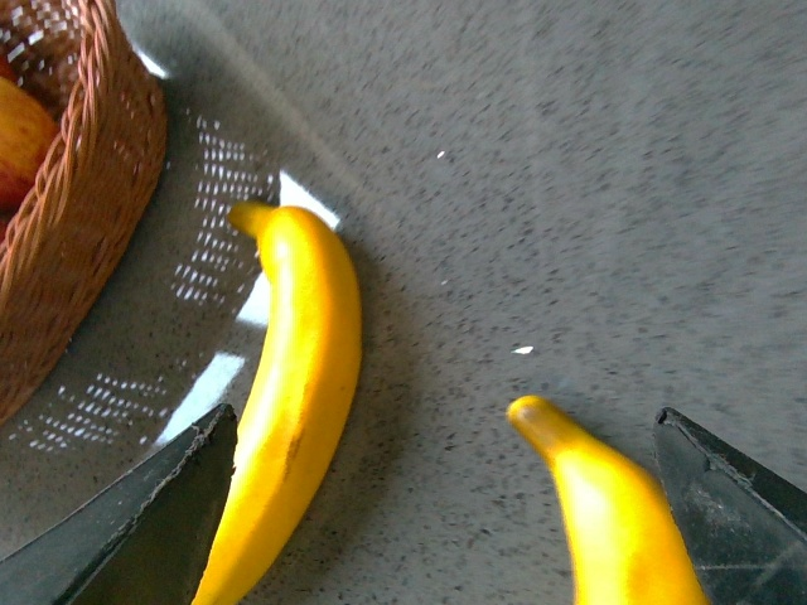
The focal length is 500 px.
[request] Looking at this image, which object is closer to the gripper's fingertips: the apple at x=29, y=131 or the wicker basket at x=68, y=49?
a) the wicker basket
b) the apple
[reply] b
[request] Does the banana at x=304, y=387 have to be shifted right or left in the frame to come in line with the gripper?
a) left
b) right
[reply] b
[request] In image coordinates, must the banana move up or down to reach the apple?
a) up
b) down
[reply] a
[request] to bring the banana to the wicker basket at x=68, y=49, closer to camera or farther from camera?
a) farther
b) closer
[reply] a
